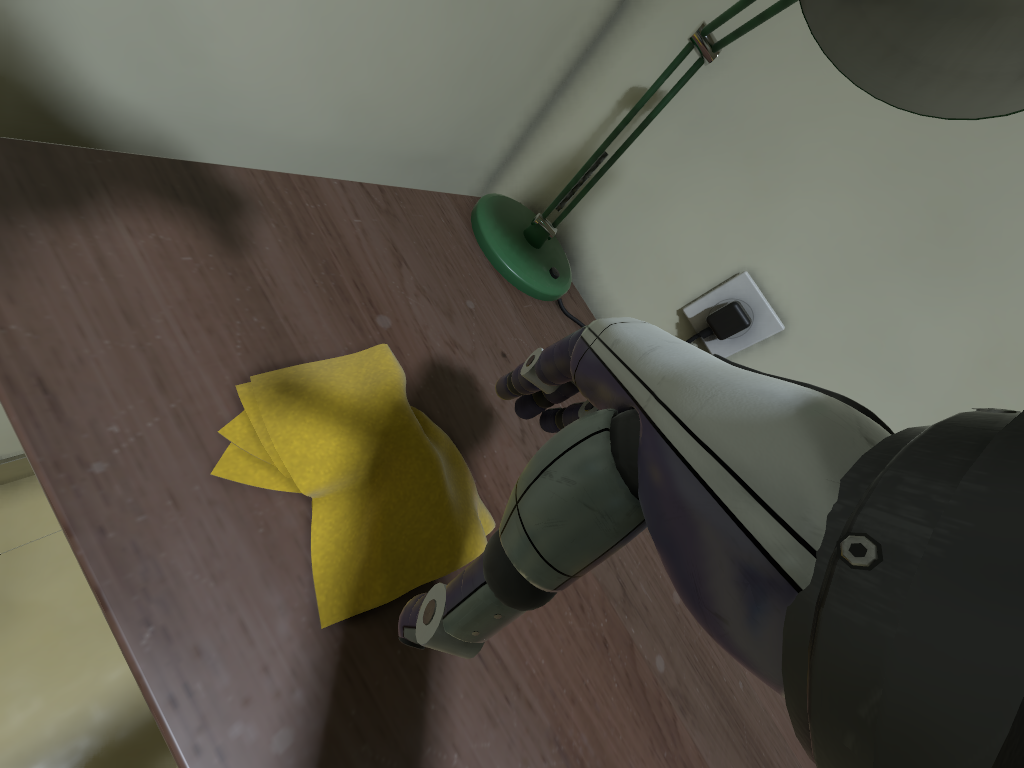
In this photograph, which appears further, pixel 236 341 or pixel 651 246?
pixel 651 246

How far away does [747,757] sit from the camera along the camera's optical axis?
0.362 m

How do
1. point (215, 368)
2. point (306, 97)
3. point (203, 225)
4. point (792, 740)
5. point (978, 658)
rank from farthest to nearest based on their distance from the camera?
point (792, 740), point (306, 97), point (203, 225), point (215, 368), point (978, 658)

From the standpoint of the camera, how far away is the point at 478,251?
45.2cm

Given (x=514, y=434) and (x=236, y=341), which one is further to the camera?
(x=514, y=434)

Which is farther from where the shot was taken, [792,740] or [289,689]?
[792,740]

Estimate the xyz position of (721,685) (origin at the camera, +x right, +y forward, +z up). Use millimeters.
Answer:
(216, 384, -311)

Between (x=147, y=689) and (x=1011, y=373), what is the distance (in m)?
0.670

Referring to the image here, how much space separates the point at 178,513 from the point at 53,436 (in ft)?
0.203

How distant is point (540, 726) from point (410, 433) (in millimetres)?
218

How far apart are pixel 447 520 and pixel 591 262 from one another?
45.7 cm

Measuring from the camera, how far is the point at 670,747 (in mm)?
310

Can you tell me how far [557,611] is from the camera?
29.9 centimetres

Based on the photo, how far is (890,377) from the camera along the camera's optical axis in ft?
1.321

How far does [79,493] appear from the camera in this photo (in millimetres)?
168

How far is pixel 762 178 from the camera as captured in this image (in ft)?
1.367

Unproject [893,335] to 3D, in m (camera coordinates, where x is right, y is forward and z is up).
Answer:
(0.402, 0.392, 0.051)

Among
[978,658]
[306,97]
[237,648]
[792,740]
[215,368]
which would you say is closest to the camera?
[978,658]

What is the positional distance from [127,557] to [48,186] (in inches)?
8.44

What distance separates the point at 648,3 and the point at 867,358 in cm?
47.4

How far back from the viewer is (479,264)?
0.441m

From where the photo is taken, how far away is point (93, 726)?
579 millimetres

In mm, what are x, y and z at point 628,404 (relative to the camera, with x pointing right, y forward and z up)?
(27, 87, -5)
